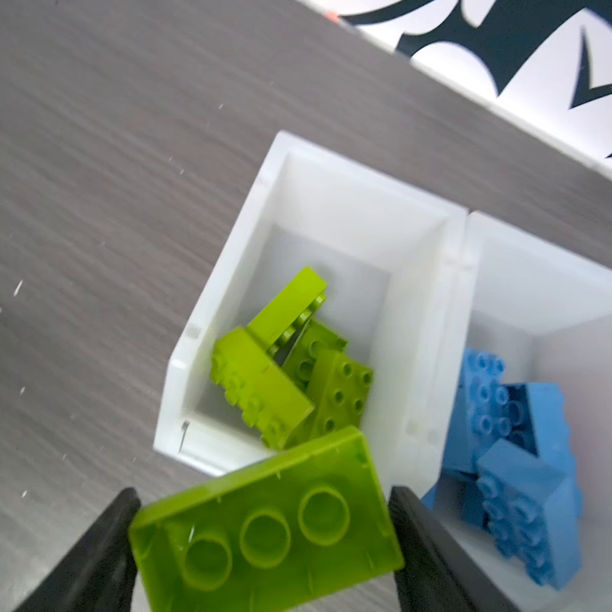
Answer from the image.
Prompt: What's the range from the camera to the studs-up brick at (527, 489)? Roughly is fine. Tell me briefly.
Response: 6 inches, roughly.

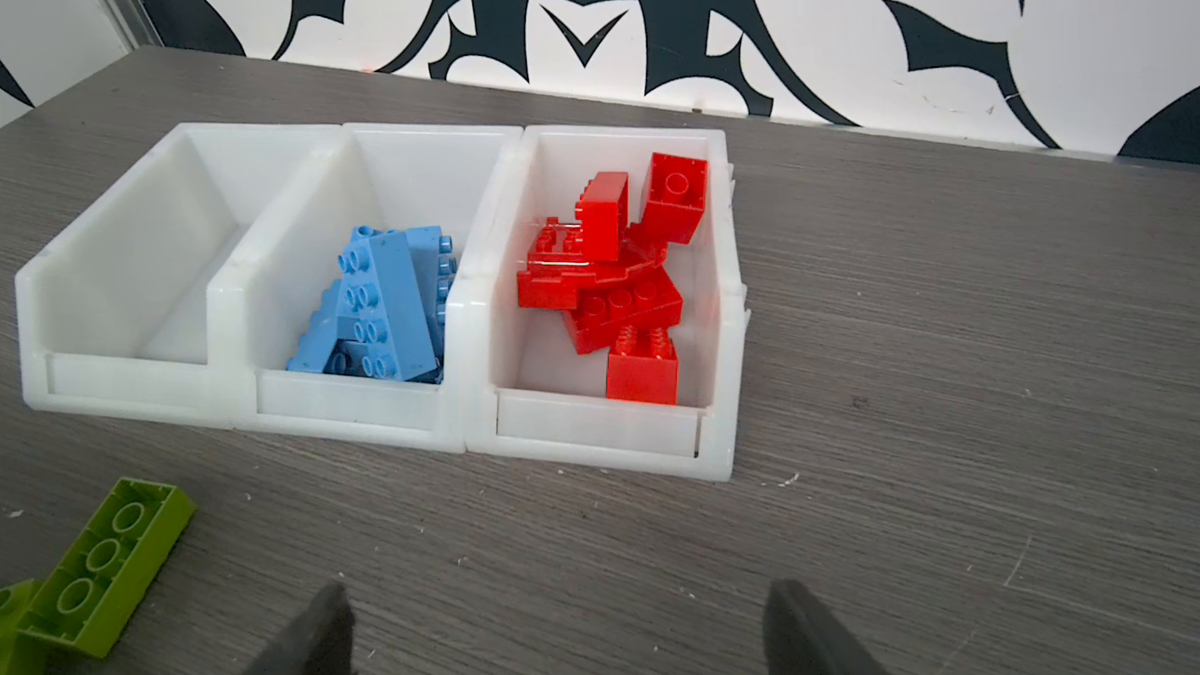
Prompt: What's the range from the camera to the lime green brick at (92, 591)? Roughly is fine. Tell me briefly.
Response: 9 inches, roughly.

